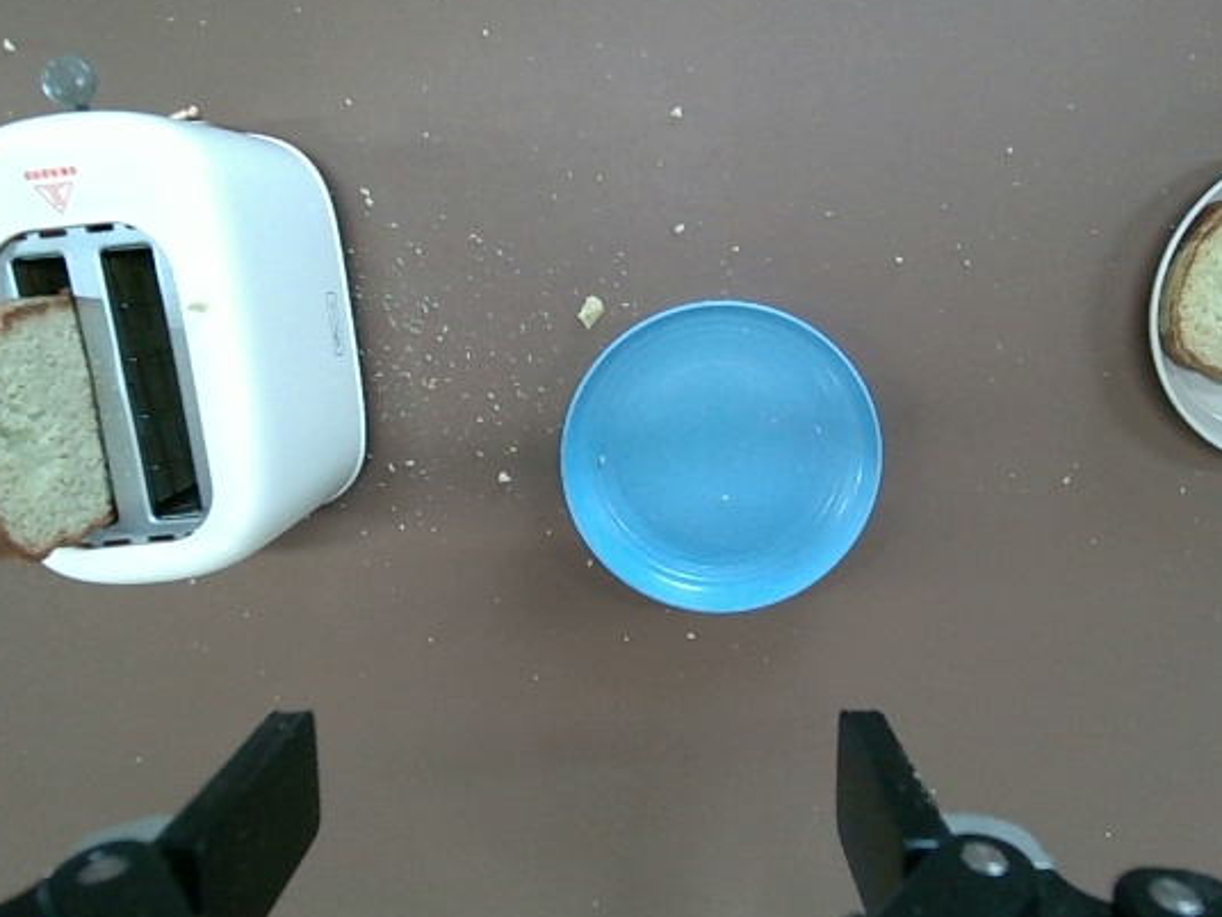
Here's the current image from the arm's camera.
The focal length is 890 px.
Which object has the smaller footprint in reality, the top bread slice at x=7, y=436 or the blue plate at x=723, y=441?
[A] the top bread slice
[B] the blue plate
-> [A] the top bread slice
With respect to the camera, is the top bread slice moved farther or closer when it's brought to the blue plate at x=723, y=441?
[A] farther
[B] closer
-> [A] farther
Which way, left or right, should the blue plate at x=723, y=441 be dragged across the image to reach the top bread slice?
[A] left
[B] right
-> [A] left
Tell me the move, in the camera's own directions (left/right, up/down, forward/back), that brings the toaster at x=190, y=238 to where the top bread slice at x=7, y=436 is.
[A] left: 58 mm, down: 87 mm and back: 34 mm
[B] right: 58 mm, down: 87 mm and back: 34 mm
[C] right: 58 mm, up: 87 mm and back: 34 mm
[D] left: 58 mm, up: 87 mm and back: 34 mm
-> [A] left: 58 mm, down: 87 mm and back: 34 mm
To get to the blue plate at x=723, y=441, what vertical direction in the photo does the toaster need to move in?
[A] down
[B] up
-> [A] down
